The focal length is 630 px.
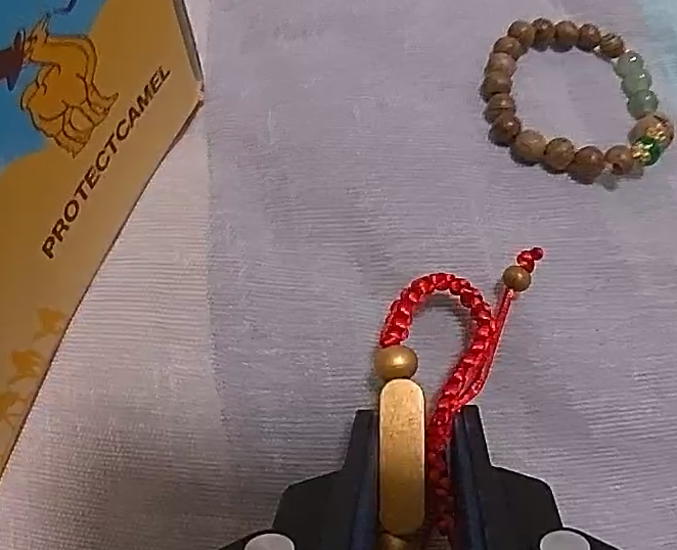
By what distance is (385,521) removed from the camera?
0.106 m

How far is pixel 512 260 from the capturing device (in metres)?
0.148

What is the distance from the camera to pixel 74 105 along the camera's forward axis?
118 millimetres

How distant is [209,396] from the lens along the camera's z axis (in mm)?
136

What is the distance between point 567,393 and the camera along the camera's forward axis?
13.4cm

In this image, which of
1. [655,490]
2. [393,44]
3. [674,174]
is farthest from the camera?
[393,44]

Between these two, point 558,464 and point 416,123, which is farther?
point 416,123

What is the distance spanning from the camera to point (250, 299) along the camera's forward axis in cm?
14.5

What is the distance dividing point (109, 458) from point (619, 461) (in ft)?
0.377

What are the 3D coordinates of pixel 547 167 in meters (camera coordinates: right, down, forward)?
(0.055, -0.029, 0.158)

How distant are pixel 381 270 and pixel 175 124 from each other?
0.222ft

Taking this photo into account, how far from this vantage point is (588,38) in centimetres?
17.5

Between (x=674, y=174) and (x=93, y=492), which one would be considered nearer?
(x=93, y=492)

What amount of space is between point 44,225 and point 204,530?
7.2 centimetres

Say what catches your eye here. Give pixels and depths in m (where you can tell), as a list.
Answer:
- wooden beads (575,102): 0.168 m
- red cord (420,317)

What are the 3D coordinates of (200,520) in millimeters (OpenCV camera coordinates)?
(-30, 52, 125)

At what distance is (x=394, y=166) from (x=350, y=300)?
0.127 ft

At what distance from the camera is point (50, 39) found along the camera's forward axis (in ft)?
0.337
